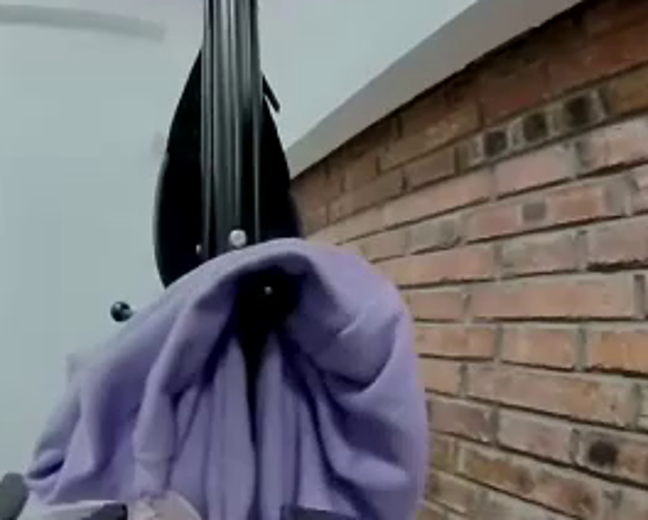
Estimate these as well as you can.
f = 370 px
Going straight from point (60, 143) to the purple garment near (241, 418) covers 121.3 centimeters.
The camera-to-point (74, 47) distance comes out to 103.3 centimeters.
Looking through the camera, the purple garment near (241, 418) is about 12.7 centimeters away.
